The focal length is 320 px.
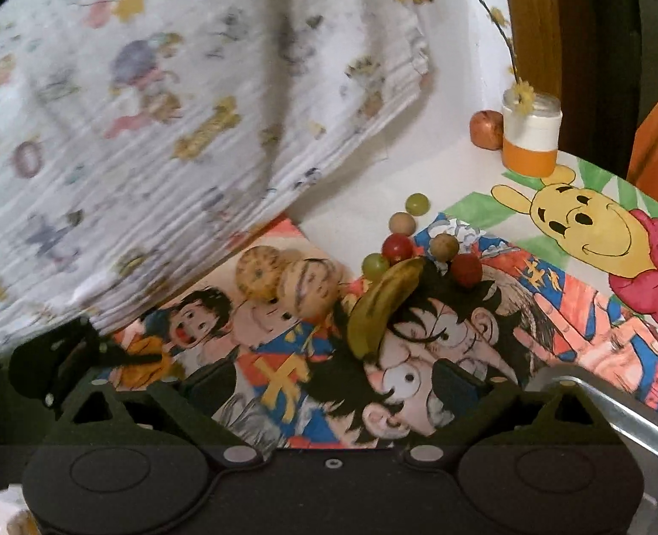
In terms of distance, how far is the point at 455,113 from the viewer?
42.1 cm

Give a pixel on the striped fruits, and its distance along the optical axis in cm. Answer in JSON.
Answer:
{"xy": [307, 286], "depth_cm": 25.0}

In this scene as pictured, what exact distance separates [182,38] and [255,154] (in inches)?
5.36

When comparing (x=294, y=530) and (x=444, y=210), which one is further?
(x=444, y=210)

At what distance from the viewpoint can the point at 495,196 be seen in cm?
33.9

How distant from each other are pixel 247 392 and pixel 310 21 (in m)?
0.350

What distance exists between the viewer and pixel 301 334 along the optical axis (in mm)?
270

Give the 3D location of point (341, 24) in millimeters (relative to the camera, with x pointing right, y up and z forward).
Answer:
(11, 249, 256)

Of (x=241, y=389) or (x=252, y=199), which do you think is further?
(x=252, y=199)

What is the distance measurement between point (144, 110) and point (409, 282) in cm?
26.7

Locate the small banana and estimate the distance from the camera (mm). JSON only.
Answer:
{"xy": [381, 307], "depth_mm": 239}

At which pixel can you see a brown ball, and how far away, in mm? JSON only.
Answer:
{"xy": [486, 129], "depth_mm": 390}

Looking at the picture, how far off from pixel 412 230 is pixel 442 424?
19.4cm

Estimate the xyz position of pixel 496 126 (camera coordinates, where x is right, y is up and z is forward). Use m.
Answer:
(0.238, 0.206, 0.380)

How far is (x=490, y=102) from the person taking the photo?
0.427m

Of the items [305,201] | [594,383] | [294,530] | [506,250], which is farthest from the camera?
[305,201]

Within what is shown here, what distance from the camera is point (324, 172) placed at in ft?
1.114

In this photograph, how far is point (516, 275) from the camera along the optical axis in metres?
0.248

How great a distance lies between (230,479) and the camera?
4.7cm

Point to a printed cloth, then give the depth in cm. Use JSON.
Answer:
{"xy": [160, 141], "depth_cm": 23.2}

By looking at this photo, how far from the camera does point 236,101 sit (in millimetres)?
249
